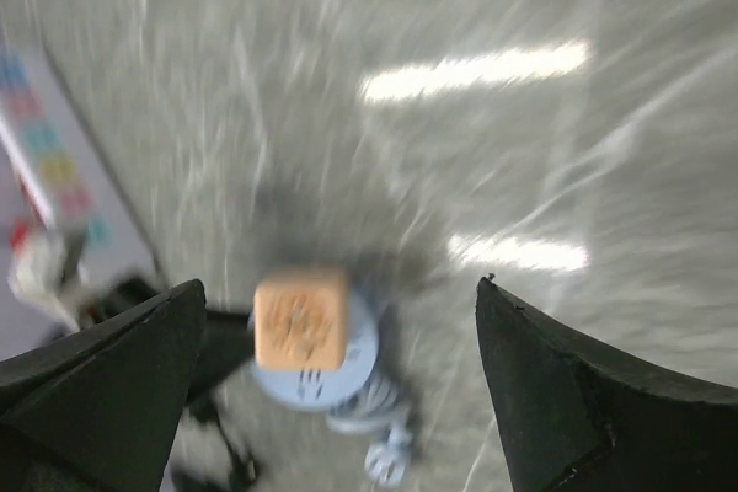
Figure out the distance from the fingertips to the plug at (388,461).

roughly 30.4cm

